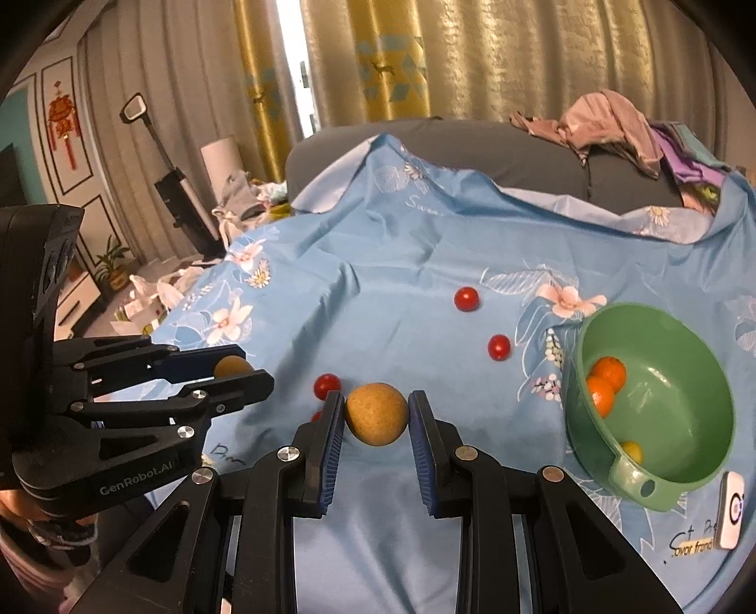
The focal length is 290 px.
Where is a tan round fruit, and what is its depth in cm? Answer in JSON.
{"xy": [376, 408], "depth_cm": 10.8}
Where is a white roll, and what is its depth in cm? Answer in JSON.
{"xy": [221, 156], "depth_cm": 92.6}
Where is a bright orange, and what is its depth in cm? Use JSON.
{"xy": [602, 393], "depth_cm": 19.8}
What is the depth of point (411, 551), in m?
0.162
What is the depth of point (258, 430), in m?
0.234
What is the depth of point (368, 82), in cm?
81.1
